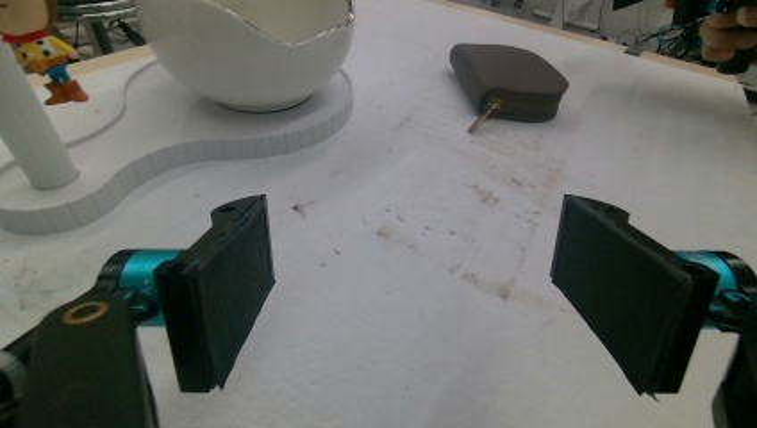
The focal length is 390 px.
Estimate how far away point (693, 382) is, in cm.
16.4
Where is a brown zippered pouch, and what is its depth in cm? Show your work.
Pixel: (507, 77)
Edge pixels: (456, 74), (565, 92)
Size in the image = sqrt((565 - 456)^2 + (92 - 74)^2) = 110 px
Actual size: about 9.6 cm
Distance from the camera = focal length * actual size / size in the image = 390 * 9.6 / 110 = 34.0 cm
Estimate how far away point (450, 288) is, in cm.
18.9
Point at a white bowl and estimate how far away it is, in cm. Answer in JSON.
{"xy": [254, 50], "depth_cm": 21.7}
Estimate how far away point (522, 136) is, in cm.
31.2
